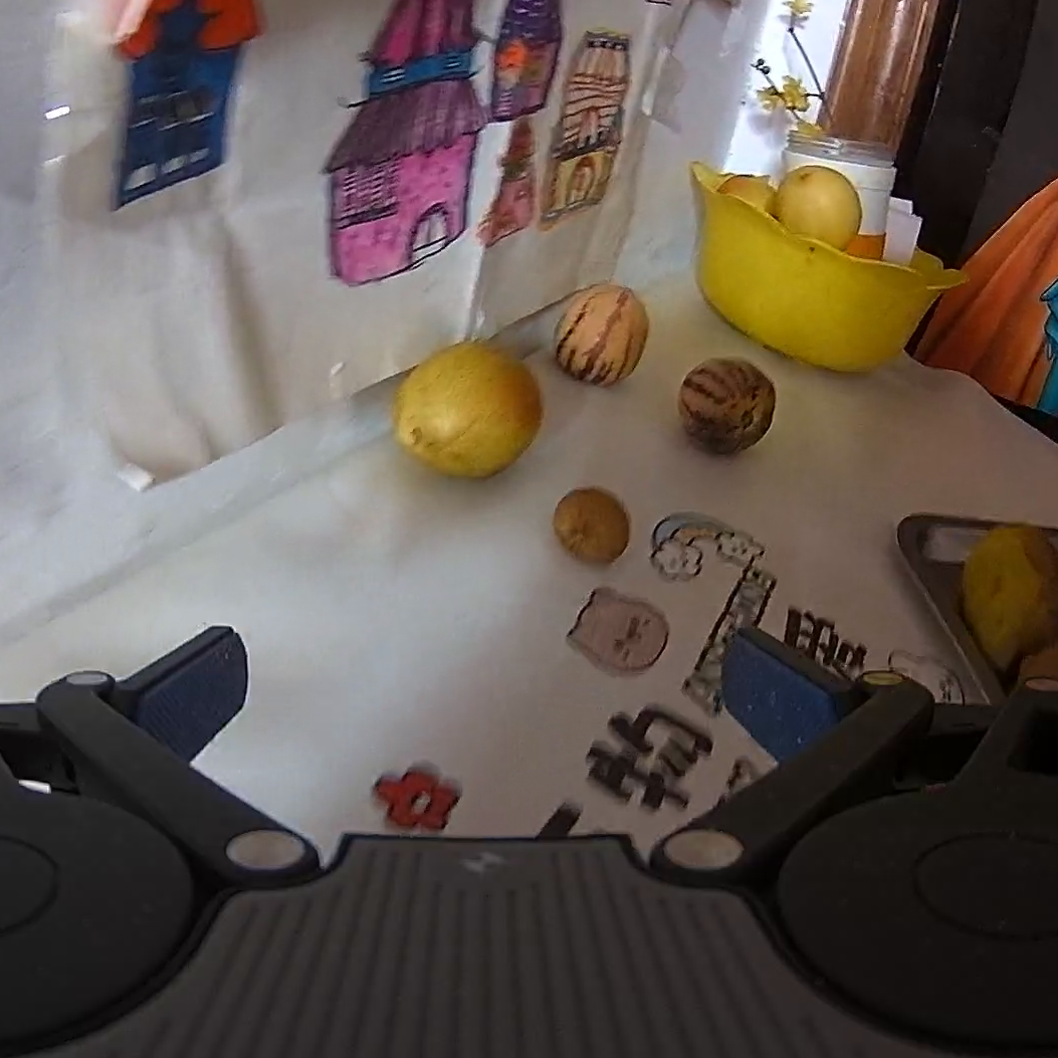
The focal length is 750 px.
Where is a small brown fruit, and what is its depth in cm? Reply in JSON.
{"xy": [591, 520], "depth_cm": 26.4}
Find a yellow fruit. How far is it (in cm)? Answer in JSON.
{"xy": [468, 407], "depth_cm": 27.3}
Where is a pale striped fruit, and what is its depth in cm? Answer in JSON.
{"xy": [603, 331], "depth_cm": 37.8}
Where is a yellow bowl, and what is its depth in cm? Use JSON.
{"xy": [815, 302], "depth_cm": 43.7}
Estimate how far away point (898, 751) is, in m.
0.075
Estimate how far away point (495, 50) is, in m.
0.252
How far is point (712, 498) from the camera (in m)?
0.328
